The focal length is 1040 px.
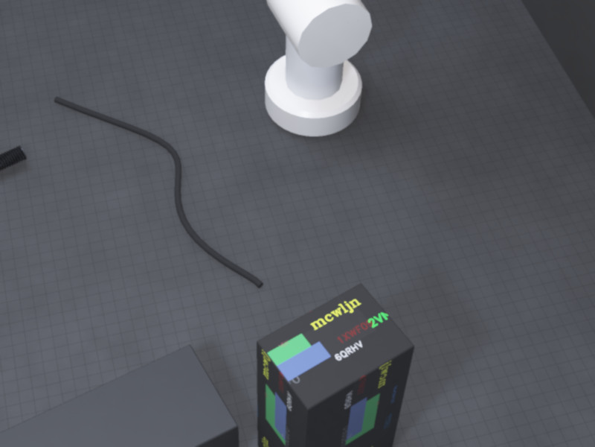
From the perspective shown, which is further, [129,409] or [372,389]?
[129,409]

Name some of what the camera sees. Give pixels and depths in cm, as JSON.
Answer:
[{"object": "box", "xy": [333, 376], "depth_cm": 71.2}]

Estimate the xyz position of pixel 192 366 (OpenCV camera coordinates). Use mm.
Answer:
(-84, 114, 833)

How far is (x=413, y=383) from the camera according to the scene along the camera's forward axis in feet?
2.948

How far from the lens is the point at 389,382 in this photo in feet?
2.458

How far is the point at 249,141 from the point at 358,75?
0.436 ft

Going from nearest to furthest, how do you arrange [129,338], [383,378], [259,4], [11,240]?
[383,378]
[129,338]
[11,240]
[259,4]

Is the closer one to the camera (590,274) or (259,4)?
(590,274)

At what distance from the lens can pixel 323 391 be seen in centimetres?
70.4

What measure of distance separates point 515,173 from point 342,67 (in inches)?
8.08

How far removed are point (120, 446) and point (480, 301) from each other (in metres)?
0.357

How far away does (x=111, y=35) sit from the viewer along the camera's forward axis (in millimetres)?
1157

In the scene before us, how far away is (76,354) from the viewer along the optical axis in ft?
2.975

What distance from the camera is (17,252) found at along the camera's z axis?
38.27 inches

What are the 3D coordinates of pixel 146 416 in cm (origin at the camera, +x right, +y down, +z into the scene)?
(-11.7, 14.9, 80.5)

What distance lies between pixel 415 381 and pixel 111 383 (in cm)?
26.2

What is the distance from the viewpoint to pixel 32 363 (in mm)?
901

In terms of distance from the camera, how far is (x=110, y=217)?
100.1 centimetres
